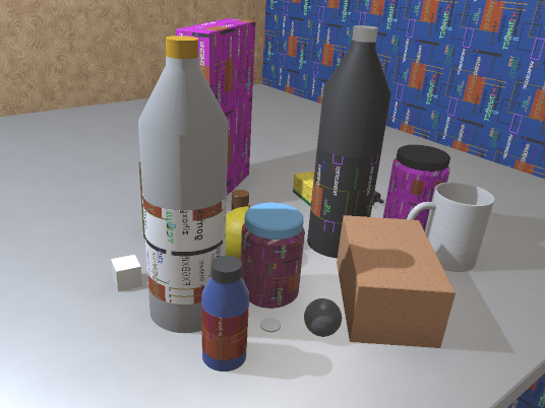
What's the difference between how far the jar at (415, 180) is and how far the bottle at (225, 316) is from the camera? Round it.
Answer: roughly 10 in
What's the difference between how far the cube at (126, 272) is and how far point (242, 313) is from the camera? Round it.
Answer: roughly 5 in
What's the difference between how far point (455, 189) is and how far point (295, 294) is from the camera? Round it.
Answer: roughly 5 in
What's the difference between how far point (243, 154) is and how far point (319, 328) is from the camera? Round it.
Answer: roughly 15 in
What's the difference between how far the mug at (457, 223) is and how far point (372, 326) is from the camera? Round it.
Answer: roughly 5 in
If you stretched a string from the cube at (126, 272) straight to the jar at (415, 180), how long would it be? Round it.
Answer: roughly 17 in
